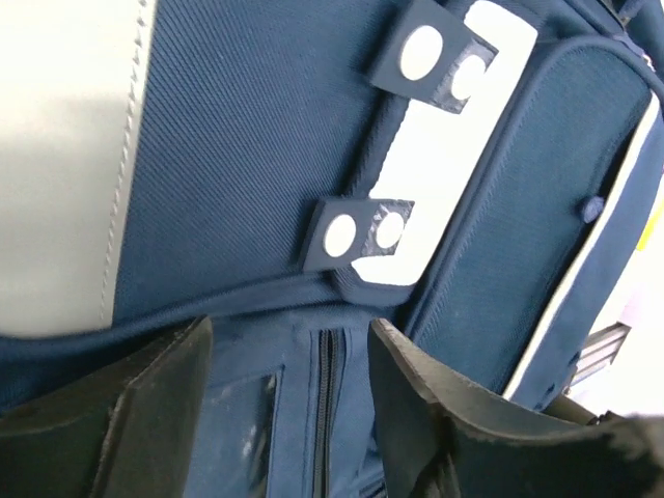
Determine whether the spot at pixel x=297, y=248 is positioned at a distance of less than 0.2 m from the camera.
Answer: yes
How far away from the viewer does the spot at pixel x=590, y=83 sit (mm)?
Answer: Somewhere near 200 mm.
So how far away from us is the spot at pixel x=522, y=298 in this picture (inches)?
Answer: That's 10.1 in.
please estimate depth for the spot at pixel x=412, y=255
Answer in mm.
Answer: The camera is 188 mm from the spot at pixel x=412, y=255.
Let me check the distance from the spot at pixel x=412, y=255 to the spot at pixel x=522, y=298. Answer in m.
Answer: That's roughly 0.104 m.
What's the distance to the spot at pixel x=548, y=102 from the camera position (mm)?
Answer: Close to 189 mm.
